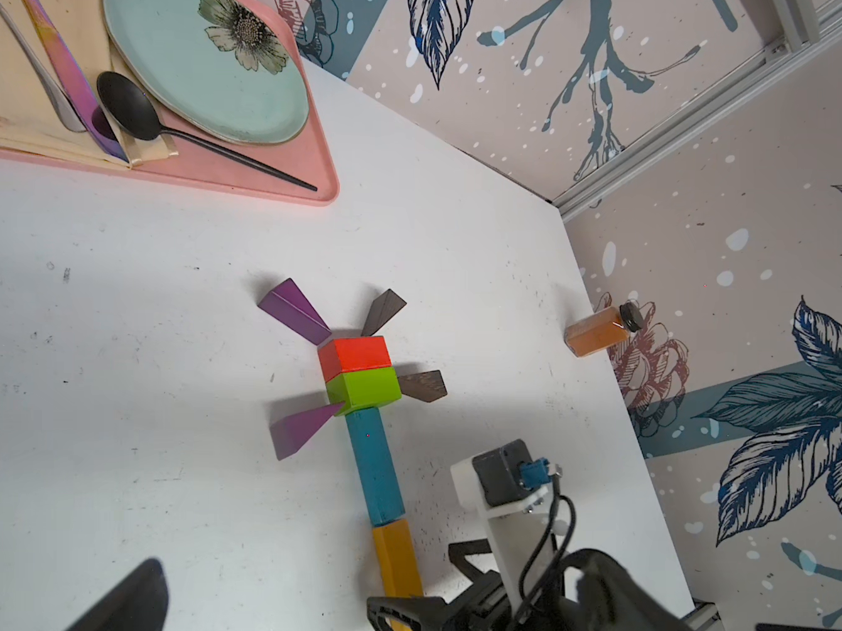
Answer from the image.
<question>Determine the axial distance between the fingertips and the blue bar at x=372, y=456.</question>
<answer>0.22 m.</answer>
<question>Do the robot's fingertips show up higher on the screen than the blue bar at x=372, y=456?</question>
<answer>No.</answer>
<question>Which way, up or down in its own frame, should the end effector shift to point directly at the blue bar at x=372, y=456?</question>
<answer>Down.</answer>
